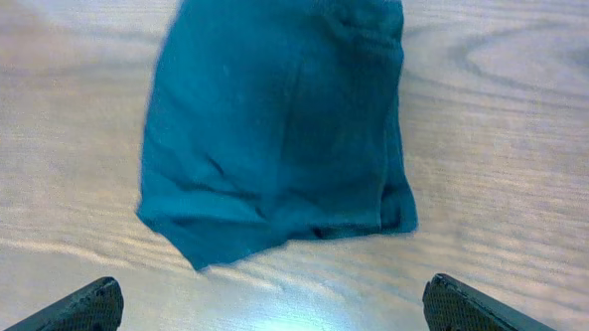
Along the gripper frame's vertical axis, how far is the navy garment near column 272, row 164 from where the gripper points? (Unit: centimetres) down by 5
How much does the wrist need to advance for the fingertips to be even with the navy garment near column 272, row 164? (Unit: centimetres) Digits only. 21
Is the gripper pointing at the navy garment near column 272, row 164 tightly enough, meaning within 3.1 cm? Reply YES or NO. NO
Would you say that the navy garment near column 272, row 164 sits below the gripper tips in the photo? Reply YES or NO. NO
